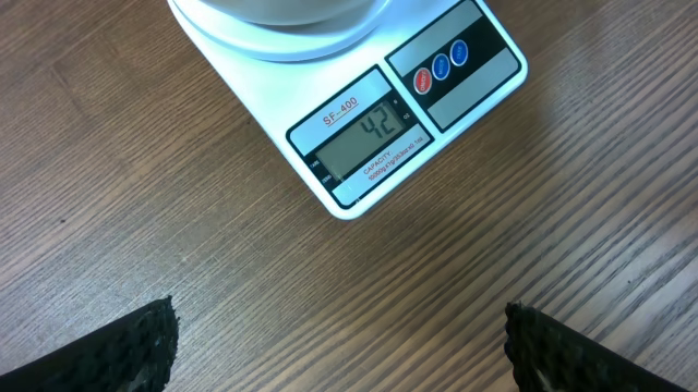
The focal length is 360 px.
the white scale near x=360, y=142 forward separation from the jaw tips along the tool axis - 0.12 m
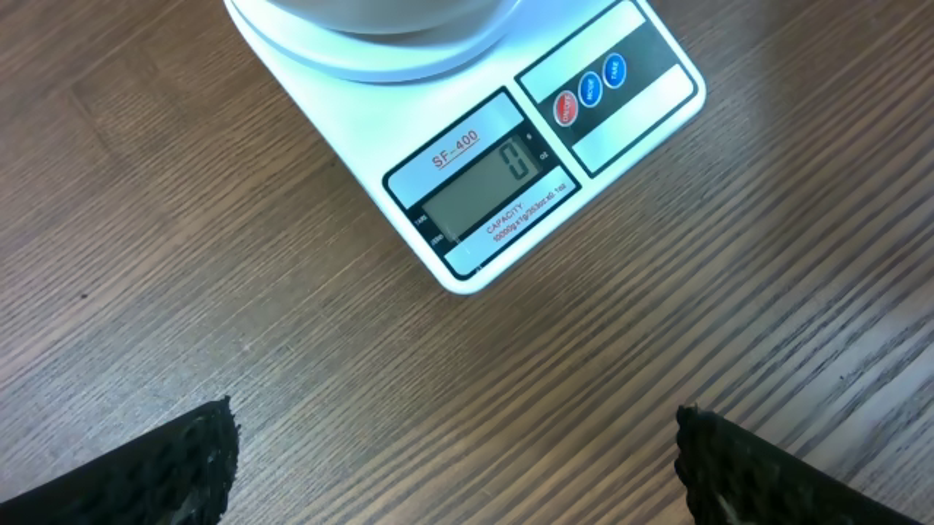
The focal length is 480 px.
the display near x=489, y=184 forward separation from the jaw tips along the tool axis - 0.12 m
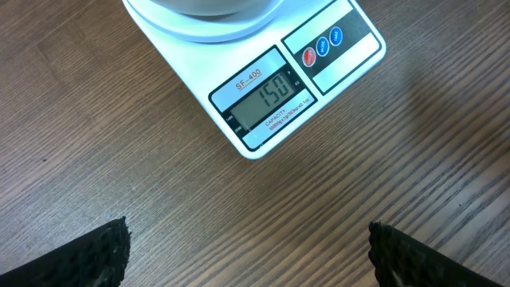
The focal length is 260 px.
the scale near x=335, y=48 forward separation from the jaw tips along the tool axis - 0.15 m
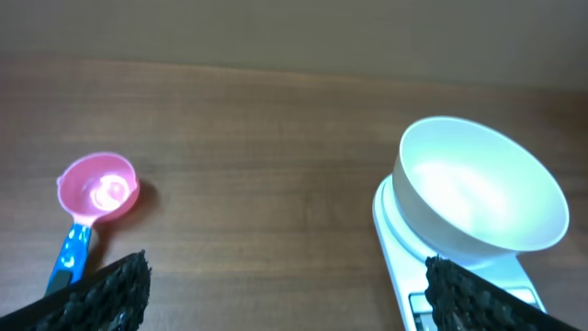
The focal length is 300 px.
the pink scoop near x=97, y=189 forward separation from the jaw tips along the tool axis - 0.21 m
